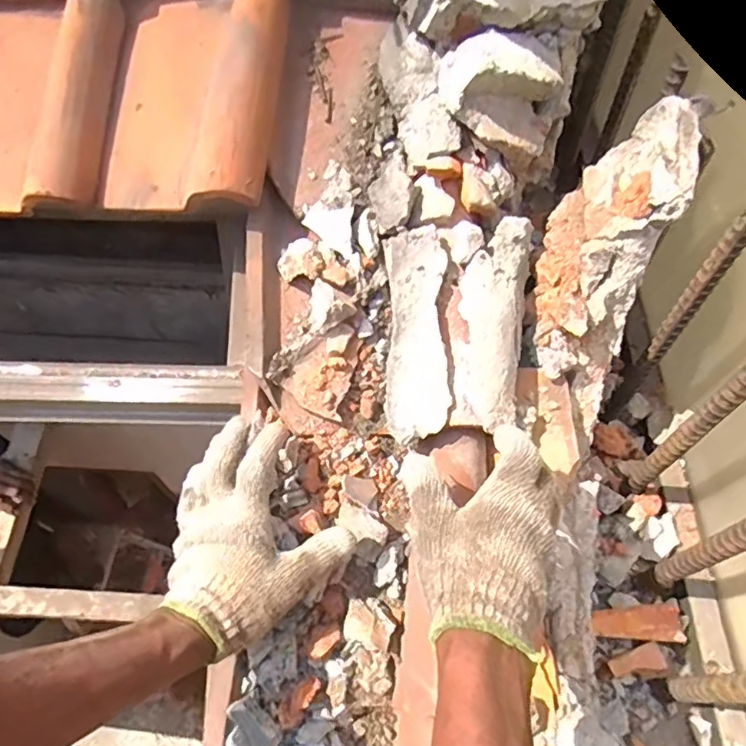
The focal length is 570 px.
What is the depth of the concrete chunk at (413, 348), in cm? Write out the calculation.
Opposite edges: (416, 228), (417, 440)
Physical size ≈ 19.1 cm
Size in pixels = sqrt((417 - 416)^2 + (440 - 228)^2) = 212 px
Depth = focal length * physical size / size in pixels = 570 * 19.1 / 212 = 51.4 cm
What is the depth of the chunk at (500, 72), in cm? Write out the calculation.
Opposite edges: (437, 79), (560, 60)
Physical size ≈ 10.9 cm
Size in pixels = sqrt((560 - 437)^2 + (79 - 60)^2) = 124 px
Depth = focal length * physical size / size in pixels = 570 * 10.9 / 124 = 50.1 cm
